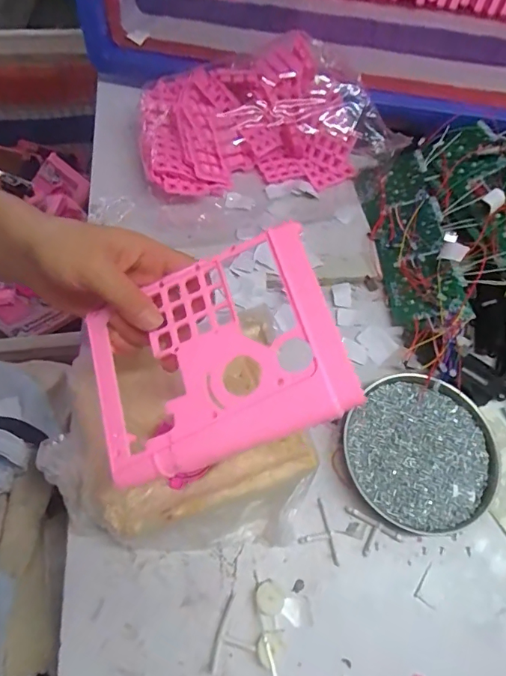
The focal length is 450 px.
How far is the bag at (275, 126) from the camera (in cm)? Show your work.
Opposite edges: (144, 171), (368, 94)
Physical size ≈ 27.7 cm
Size in pixels = √((368 − 144)² + (171 − 94)²) = 237 px
Depth = focal length × physical size ÷ size in pixels = 450 × 27.7 ÷ 237 = 52.6 cm
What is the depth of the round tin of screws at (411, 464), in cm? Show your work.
Opposite edges: (421, 374), (421, 536)
Physical size ≈ 14.5 cm
Size in pixels = 536 − 374 = 162 px
Depth = focal length × physical size ÷ size in pixels = 450 × 14.5 ÷ 162 = 40.3 cm
